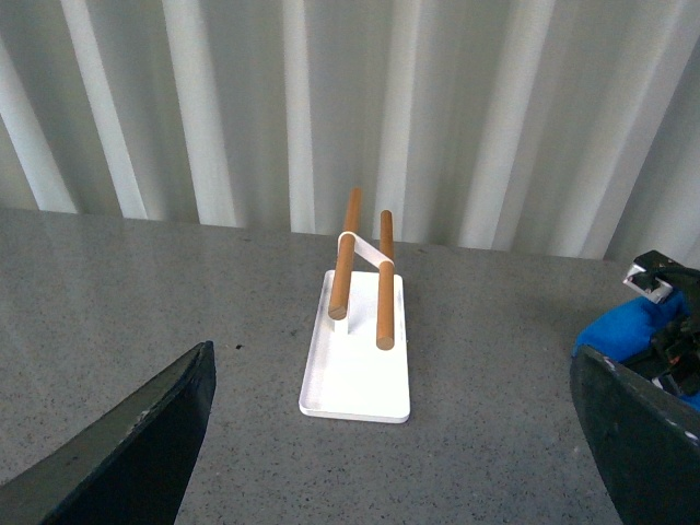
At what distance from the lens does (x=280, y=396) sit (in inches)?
17.07

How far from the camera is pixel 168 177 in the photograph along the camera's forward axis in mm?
738

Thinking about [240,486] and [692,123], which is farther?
[692,123]

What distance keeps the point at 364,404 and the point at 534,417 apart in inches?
6.56

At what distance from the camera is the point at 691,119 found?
59.1 cm

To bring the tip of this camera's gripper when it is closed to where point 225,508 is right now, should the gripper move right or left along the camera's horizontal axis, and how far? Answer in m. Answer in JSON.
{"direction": "left", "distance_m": 0.105}

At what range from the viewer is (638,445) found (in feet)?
0.259

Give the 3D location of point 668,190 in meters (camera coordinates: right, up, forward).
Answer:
(0.477, 0.117, 0.645)

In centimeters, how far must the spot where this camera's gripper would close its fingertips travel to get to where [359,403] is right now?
34.4

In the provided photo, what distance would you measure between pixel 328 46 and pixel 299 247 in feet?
0.954

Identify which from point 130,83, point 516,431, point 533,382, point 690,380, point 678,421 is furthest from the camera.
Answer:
point 130,83

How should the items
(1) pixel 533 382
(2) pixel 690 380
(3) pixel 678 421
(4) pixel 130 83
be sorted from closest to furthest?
(3) pixel 678 421, (2) pixel 690 380, (1) pixel 533 382, (4) pixel 130 83

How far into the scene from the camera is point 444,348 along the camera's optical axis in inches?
19.93

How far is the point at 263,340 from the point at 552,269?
45.5cm

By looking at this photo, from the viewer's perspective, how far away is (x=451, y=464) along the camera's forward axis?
378 millimetres

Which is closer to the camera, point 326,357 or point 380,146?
point 326,357

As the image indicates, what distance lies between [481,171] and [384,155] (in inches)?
5.75

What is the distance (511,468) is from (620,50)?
52.6cm

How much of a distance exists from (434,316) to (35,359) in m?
0.457

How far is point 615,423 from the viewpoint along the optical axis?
0.277 feet

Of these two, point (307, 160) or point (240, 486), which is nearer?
point (240, 486)

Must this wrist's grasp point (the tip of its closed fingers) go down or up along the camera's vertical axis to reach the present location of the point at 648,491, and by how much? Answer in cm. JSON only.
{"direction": "down", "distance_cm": 1.9}

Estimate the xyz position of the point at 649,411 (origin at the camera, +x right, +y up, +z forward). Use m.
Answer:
(0.053, -0.025, 0.076)

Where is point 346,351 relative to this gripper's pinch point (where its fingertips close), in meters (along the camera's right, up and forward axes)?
(-0.013, -0.071, 0.387)

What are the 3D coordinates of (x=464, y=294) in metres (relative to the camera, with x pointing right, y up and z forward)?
(0.158, -0.036, 0.602)

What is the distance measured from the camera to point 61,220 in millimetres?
747

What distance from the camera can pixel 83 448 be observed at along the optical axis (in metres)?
0.066
